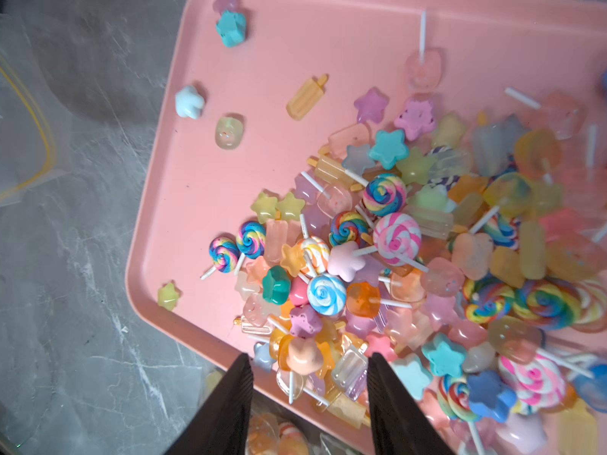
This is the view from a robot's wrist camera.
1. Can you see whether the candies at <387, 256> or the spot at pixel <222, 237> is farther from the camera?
The spot at pixel <222, 237>.
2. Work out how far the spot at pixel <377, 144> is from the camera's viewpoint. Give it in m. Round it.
0.16 metres.
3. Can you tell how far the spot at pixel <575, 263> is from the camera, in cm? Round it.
13 centimetres.
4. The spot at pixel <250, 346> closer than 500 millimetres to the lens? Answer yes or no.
Yes.
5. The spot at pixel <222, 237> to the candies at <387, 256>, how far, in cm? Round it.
13 centimetres.
